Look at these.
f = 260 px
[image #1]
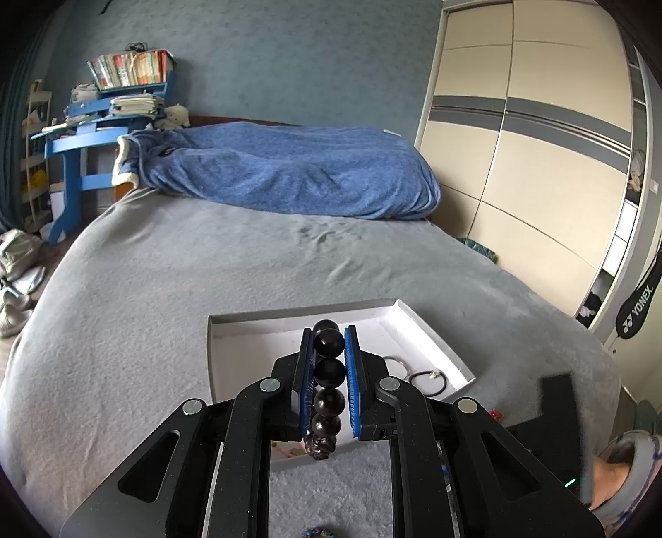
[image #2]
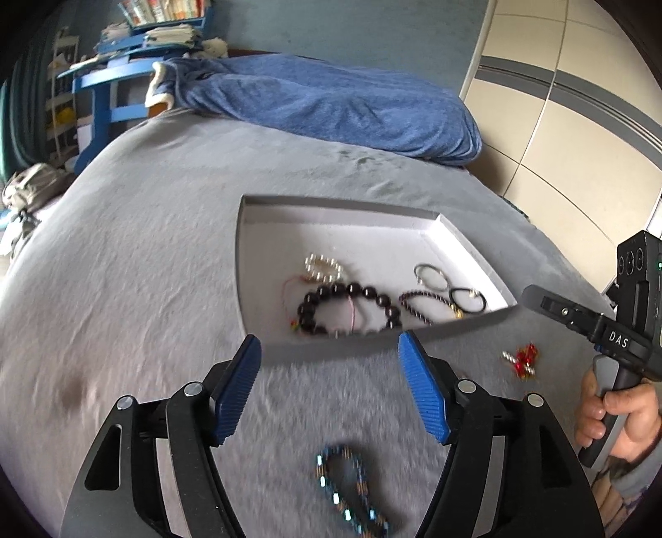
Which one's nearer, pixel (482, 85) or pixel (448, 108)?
Pixel (448, 108)
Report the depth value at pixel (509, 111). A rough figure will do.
1.14 m
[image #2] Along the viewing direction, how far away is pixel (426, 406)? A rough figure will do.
0.08 m
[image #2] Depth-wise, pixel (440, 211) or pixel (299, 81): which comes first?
Pixel (440, 211)
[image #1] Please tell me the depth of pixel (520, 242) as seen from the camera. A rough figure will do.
1.15 m
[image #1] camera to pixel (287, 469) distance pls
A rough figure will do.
0.17 m
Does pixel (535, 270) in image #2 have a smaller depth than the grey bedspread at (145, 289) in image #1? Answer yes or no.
No
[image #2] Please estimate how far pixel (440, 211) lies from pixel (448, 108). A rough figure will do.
0.72 m
